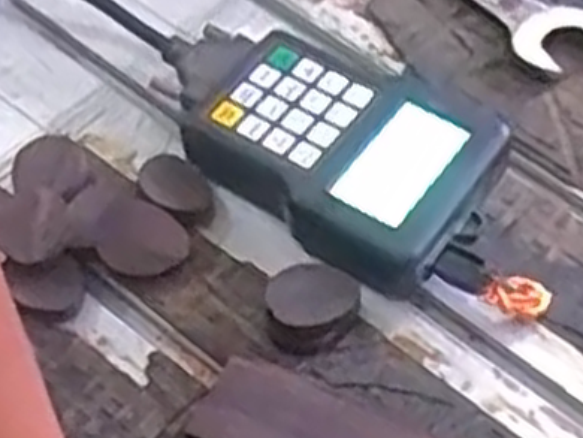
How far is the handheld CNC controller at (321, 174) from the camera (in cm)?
54.8
